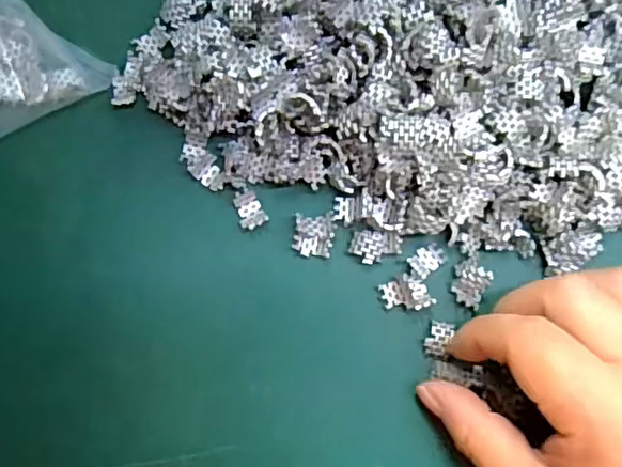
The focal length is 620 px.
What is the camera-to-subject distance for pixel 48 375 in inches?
10.05

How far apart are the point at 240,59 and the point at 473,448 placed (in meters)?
0.177

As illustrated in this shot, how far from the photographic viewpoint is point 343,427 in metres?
0.255

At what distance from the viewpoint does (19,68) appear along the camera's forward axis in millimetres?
266

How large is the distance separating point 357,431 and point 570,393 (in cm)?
8.8

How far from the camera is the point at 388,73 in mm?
256

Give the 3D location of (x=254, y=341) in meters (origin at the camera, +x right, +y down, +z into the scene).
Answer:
(-0.024, 0.046, 0.260)

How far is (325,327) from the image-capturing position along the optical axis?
263 mm

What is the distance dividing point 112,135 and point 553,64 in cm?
19.1

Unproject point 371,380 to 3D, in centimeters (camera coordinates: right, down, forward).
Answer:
(2.5, 6.1, 25.9)

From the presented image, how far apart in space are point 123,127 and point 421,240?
14.0cm

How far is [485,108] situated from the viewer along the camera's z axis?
26.0 centimetres

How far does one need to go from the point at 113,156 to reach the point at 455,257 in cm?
15.6

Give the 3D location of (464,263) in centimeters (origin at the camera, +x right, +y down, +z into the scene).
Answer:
(6.5, 1.3, 26.8)

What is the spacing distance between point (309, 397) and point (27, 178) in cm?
15.5

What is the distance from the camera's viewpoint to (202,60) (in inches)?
10.18

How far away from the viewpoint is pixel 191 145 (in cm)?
27.0

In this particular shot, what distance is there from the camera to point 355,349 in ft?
0.859
